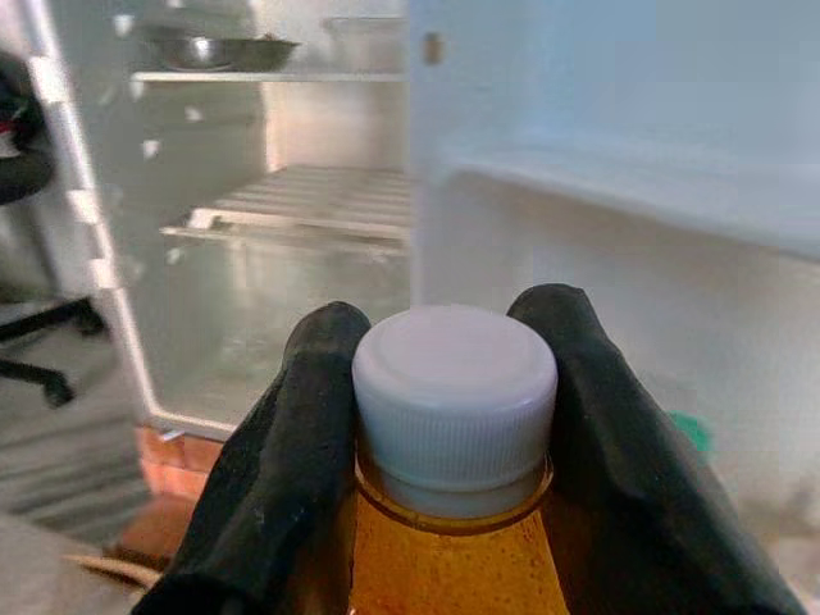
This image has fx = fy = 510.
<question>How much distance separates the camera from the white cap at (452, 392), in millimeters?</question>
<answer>64 mm</answer>
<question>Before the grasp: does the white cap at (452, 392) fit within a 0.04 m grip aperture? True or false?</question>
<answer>true</answer>
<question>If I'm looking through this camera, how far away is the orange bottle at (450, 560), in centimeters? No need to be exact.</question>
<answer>7 cm</answer>
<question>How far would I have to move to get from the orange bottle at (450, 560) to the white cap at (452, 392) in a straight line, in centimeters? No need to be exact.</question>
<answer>3 cm</answer>
